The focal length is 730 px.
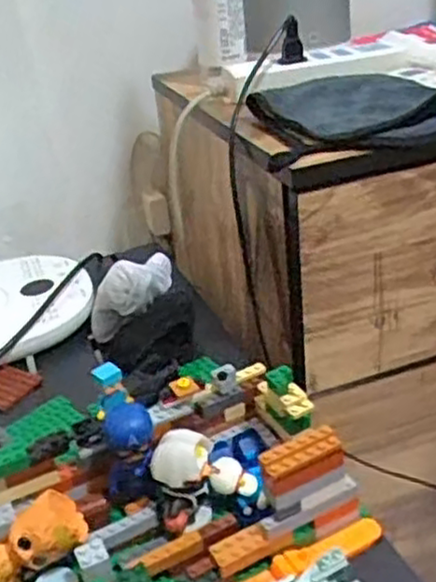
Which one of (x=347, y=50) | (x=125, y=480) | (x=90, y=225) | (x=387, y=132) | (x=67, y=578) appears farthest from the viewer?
(x=90, y=225)

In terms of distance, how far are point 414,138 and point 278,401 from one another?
23.8cm

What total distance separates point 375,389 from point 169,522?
0.270 meters

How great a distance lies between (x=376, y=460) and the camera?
2.299 feet

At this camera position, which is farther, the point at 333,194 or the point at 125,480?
the point at 333,194

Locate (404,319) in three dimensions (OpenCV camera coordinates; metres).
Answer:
(0.161, 0.024, 0.644)

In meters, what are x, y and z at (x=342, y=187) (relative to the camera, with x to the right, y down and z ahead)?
(0.095, -0.080, 0.560)

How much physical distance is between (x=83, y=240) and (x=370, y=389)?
0.494 m

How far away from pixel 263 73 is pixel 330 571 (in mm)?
462

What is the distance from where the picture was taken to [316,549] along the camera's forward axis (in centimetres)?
45.6

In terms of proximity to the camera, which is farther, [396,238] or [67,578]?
[396,238]

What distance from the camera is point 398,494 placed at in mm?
725

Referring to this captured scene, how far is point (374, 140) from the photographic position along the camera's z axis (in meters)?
0.559

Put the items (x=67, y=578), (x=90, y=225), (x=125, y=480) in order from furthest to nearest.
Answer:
(x=90, y=225)
(x=125, y=480)
(x=67, y=578)

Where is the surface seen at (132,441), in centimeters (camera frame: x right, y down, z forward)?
(-5.3, 9.1, 45.6)

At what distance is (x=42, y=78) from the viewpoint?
916 mm

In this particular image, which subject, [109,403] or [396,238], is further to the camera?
[396,238]

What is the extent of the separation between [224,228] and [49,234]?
0.327 m

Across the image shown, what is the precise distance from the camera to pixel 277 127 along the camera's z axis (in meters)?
0.619

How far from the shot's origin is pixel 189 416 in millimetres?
507

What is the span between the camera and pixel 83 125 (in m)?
0.949

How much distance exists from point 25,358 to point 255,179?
0.866ft

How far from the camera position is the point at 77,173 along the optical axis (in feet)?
3.204
